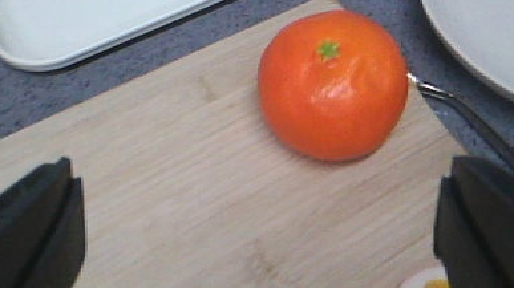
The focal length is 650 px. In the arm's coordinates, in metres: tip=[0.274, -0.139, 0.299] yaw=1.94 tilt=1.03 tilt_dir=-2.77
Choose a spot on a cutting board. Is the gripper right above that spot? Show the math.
Cutting board: at (247, 263)
Going straight down, the gripper lands: below the picture
Error right in the picture ≈ 0.003 m
Error up in the picture ≈ 0.059 m
Picture right, in the arm's axes = (cos(yaw), sin(yaw)) = (cos(1.94), sin(1.94)) = (-0.361, 0.933)
Picture up, in the arm's axes = (-sin(yaw), cos(yaw)) = (-0.933, -0.361)
Move = error right × picture right + error up × picture up = 0.003 × (-0.361, 0.933) + 0.059 × (-0.933, -0.361) = (-0.056, -0.018) m
Goal = tip + move = (0.274, -0.139) + (-0.056, -0.018) = (0.218, -0.157) m
Distance to move = √((-0.056)² + (-0.018)²) = 0.059 m
Lined up (within 0.02 m)? 0.059 ≥ 0.02, so no
